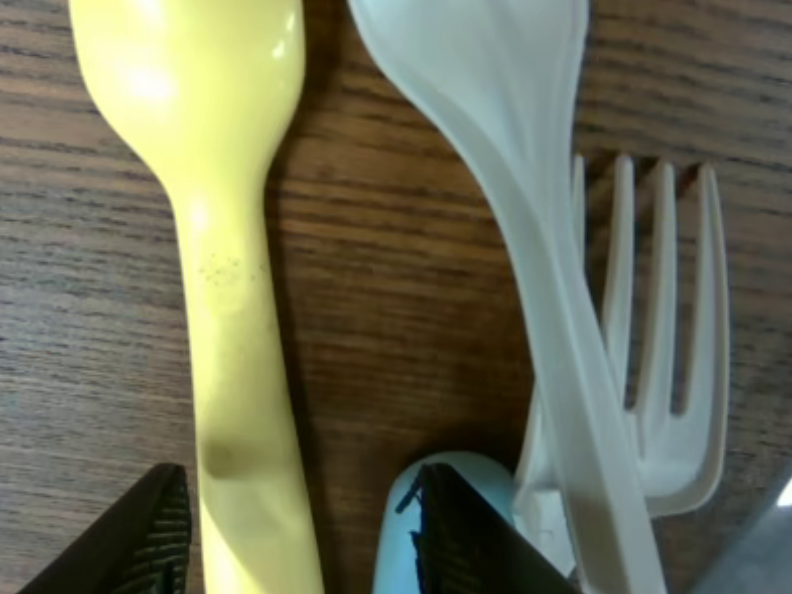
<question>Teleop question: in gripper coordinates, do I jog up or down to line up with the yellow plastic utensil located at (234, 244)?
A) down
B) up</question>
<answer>B</answer>
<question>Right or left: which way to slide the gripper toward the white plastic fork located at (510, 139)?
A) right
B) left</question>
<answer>A</answer>
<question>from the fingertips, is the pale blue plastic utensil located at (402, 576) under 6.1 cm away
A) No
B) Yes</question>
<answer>B</answer>
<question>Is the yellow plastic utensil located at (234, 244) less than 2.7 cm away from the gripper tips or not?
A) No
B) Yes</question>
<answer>A</answer>
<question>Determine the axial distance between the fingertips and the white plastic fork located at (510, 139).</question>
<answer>1.0 cm</answer>
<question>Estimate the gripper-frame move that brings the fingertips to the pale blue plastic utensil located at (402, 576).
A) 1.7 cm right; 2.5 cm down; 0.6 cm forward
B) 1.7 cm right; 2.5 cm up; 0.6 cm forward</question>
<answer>A</answer>
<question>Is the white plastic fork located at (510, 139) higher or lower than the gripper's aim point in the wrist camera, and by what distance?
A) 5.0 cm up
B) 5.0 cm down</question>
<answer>A</answer>
